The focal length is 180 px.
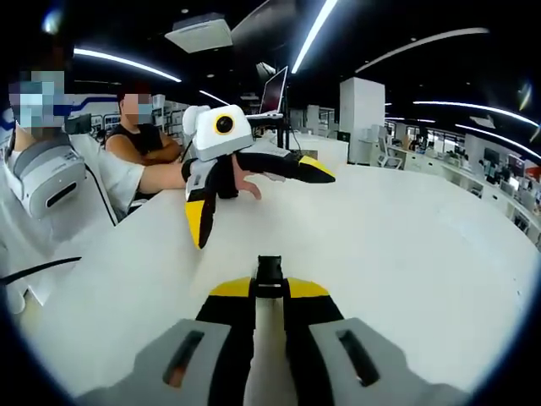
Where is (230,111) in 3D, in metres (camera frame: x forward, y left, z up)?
(0.200, 0.050, 0.114)

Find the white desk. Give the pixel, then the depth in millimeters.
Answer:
(406, 254), 172 millimeters

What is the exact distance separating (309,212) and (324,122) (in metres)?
5.84

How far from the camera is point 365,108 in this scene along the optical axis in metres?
3.71

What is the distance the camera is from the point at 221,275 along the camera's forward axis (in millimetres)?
154

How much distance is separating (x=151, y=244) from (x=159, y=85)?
574.2 cm

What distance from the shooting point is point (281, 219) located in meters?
0.26

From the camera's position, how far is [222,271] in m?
0.16

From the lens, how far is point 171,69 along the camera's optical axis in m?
3.13

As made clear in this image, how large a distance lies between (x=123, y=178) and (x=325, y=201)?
47.1 cm

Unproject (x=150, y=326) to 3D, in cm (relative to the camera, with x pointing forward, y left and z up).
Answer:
(8.9, 9.2, -9.6)

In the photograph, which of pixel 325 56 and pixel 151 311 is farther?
pixel 325 56

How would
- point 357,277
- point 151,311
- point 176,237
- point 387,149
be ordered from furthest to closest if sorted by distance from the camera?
point 387,149 → point 176,237 → point 357,277 → point 151,311

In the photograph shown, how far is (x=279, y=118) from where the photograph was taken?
2.380 ft

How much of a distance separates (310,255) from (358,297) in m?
0.07

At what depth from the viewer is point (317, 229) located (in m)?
0.23

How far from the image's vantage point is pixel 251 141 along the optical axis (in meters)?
0.23

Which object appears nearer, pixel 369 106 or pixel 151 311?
pixel 151 311
